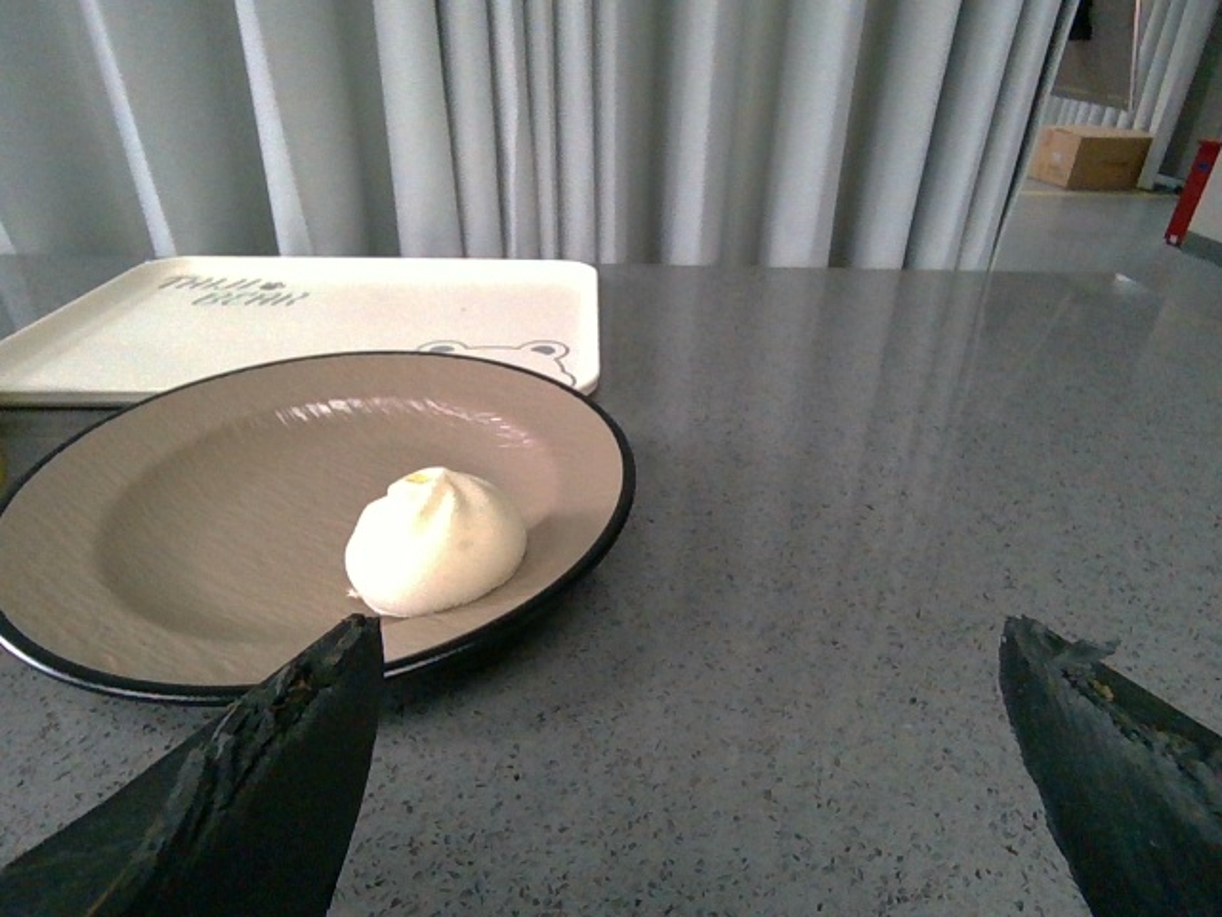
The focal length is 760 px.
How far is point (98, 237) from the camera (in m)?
0.754
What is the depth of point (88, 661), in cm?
20.2
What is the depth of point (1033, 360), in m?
0.533
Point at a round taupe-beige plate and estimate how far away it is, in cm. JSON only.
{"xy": [172, 545], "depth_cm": 28.4}
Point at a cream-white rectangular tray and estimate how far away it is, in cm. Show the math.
Position in the image: (172, 323)
Edges: (16, 333), (596, 319)
Apparent size = sqrt((596 - 16)^2 + (333 - 319)^2) = 580 px
Actual size: about 38.5 cm
Depth = focal length * actual size / apparent size = 760 * 38.5 / 580 = 50.4 cm
